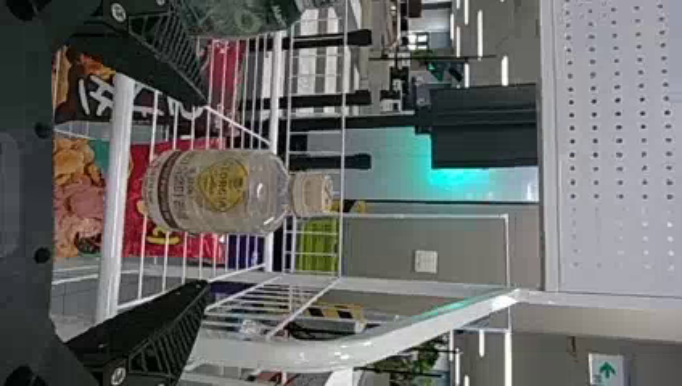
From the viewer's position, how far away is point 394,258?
2053 millimetres

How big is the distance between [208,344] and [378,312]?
6.322 feet

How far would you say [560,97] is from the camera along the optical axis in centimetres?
41.4

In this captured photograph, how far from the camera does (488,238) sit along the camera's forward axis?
1.950m

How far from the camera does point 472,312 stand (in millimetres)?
309

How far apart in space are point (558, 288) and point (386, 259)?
1689 millimetres

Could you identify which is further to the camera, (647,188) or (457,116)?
(457,116)

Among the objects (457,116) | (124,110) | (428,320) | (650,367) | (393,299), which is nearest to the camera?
(124,110)

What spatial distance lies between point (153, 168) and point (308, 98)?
5.130ft

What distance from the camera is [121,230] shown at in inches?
9.02

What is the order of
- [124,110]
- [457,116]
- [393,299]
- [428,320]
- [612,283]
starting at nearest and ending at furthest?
[124,110] → [428,320] → [612,283] → [457,116] → [393,299]

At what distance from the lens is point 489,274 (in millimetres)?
1923

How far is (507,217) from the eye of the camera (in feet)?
6.239

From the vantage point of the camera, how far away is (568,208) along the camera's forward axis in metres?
0.402

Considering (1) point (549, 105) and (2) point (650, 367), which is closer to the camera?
(1) point (549, 105)

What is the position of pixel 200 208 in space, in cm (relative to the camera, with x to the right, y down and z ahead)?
(-10.0, 1.1, 23.8)

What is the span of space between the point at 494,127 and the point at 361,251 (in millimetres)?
1084

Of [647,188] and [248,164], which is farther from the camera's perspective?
[647,188]

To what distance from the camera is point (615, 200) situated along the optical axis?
1.297ft

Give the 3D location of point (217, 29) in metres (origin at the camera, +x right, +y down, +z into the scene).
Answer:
(-0.101, -0.128, 0.274)

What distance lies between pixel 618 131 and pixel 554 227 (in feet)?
0.440

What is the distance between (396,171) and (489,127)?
85.2 centimetres

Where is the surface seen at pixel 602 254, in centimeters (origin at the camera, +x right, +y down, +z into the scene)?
(29.1, 7.2, 39.4)
